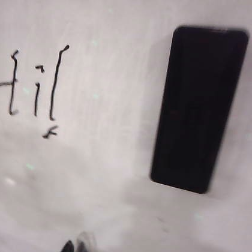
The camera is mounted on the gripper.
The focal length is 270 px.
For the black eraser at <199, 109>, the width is 51 millimeters.
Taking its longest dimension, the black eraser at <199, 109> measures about 125 millimeters.
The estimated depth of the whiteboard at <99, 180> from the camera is 287 millimeters.
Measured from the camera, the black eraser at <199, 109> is 204 millimeters away.
